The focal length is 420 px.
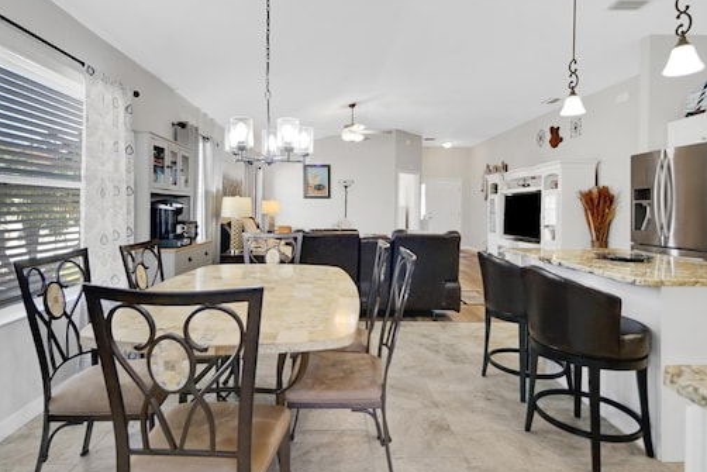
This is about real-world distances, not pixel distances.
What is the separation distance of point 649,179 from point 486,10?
2052 millimetres

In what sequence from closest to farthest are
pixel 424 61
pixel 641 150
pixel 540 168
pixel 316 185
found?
pixel 641 150 → pixel 424 61 → pixel 540 168 → pixel 316 185

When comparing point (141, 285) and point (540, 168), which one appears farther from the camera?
point (540, 168)

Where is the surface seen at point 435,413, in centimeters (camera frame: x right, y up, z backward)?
(48, -102, -247)

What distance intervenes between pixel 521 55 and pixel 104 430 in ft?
15.5

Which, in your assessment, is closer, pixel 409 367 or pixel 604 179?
pixel 409 367

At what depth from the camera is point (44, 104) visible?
265 centimetres

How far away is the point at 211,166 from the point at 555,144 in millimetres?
4999

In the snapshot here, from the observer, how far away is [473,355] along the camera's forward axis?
134 inches

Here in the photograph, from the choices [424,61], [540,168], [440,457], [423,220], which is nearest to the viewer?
[440,457]

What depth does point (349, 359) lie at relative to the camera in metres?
1.96

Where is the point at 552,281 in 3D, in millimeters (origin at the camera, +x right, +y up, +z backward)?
(939, -209, -1977)

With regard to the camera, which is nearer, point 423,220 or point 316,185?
point 316,185

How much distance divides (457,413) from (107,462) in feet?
5.88

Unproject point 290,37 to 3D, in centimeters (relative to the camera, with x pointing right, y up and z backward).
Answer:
(-55, 177, -366)

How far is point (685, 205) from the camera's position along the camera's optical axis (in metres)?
3.32

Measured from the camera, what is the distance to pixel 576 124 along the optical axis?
581 centimetres

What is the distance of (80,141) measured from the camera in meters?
3.01

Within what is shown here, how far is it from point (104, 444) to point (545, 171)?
5707 mm

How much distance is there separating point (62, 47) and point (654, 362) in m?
3.80

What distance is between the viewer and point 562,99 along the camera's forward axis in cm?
578

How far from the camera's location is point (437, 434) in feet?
7.36

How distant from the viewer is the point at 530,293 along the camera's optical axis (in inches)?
85.5
